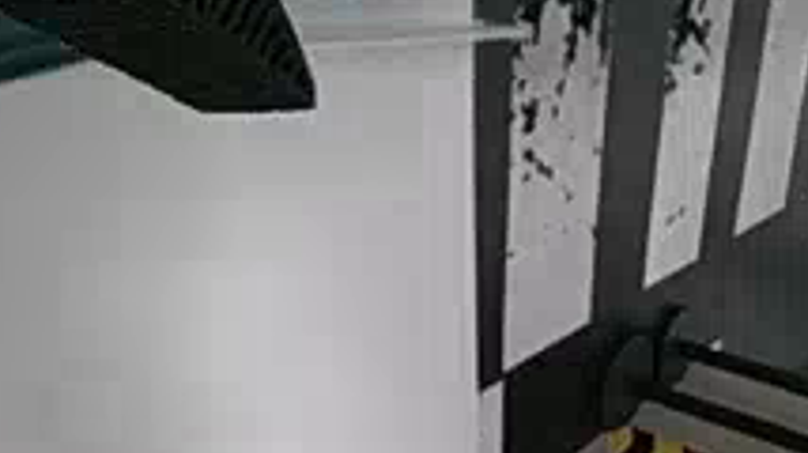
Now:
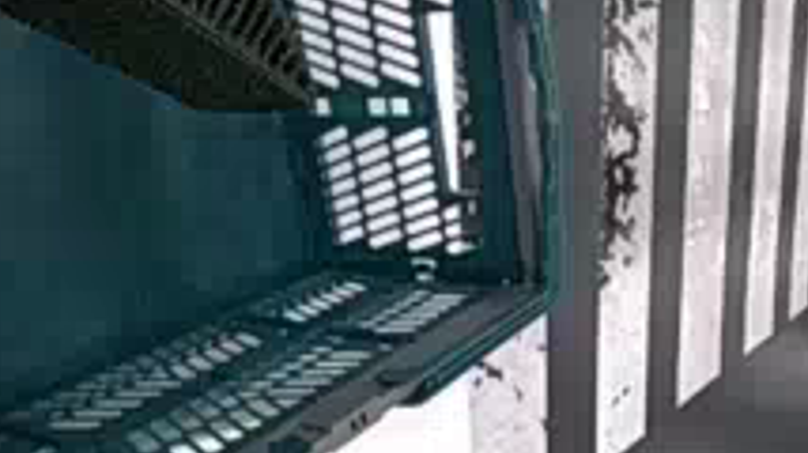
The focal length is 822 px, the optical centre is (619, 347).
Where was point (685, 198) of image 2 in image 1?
[769, 8]
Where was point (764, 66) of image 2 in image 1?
out of view
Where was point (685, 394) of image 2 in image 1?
[744, 224]
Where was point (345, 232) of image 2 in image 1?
out of view
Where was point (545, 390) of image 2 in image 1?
[597, 197]
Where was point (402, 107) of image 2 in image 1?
out of view
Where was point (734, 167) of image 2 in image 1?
out of view
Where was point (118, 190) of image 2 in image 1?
out of view
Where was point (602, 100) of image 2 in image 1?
out of view
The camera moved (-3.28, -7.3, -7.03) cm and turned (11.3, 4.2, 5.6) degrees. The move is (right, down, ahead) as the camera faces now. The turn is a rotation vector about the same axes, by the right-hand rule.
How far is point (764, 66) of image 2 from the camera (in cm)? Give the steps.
In image 1: out of view, so can't triangulate
Depth by eye ~ 382.4 cm
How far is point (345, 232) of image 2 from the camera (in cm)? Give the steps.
In image 1: out of view, so can't triangulate
Depth by eye ~ 46.9 cm
